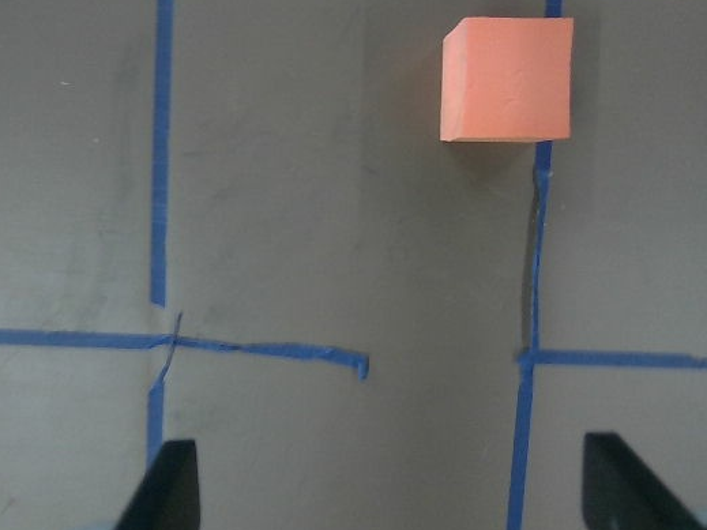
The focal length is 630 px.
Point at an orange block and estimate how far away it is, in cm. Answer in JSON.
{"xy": [504, 64], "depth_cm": 33.2}
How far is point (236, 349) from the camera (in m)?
0.405
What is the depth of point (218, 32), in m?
0.385
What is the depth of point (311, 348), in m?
0.406
